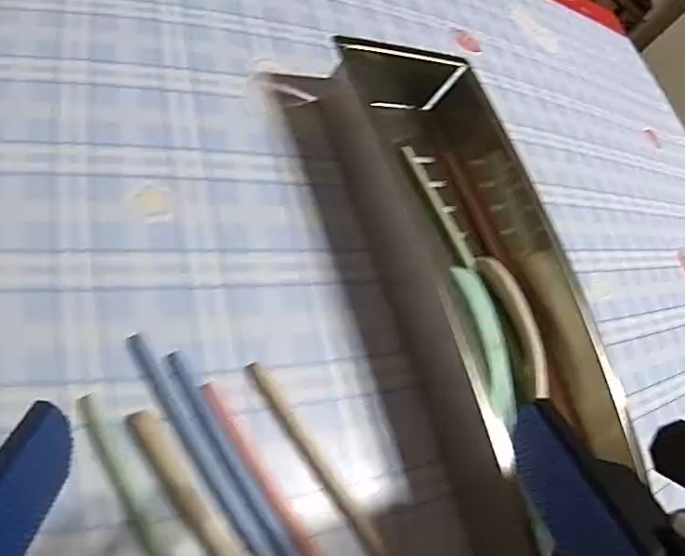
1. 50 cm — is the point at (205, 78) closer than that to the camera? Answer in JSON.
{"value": true}
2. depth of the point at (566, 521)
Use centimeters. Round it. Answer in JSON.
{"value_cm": 9}
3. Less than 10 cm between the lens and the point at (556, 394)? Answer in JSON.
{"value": false}
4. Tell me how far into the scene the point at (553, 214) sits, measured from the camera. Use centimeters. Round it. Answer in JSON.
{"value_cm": 36}
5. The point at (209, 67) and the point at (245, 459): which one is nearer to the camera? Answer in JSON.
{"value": "point at (245, 459)"}
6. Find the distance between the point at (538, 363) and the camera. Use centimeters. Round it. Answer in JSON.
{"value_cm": 26}
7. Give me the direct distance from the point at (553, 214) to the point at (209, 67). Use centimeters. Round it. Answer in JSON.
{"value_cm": 24}
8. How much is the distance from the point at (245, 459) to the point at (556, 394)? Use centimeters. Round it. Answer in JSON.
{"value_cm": 16}
